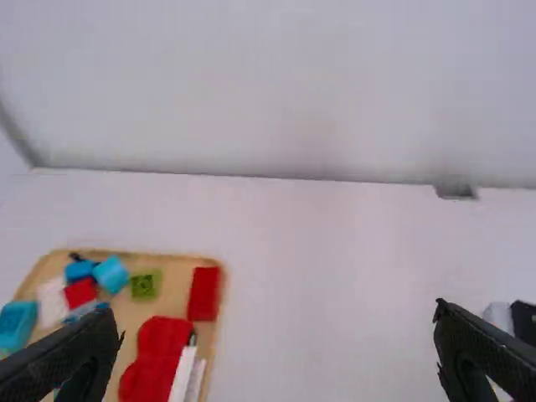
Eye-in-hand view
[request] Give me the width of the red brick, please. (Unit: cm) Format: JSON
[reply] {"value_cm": 3.8}
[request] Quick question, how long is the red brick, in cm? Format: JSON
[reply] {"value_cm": 6.7}
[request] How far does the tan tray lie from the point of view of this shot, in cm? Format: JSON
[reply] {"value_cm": 45.5}
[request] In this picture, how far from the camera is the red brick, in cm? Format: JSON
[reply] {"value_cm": 39.8}
